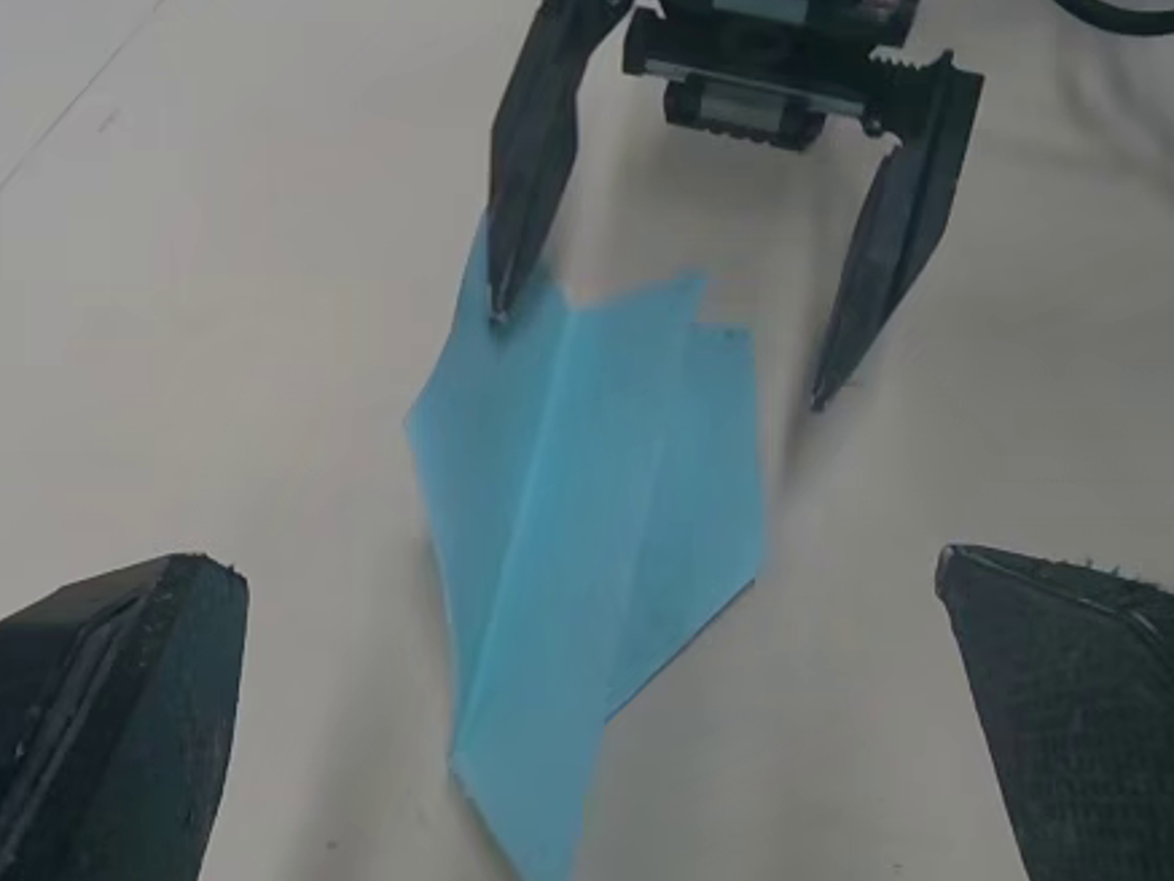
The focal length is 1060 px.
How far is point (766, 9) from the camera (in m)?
0.197
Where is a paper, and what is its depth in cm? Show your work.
Pixel: (584, 439)
Endpoints: (445, 579), (759, 558)
Span in pixels = √((759 − 445)² + (579 − 558)²) = 315 px
True span ≈ 6.3 cm
Distance = focal length × true span / span in pixels = 1060 × 6.3 / 315 = 21.2 cm
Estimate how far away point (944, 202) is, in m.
0.200
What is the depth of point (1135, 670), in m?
0.071
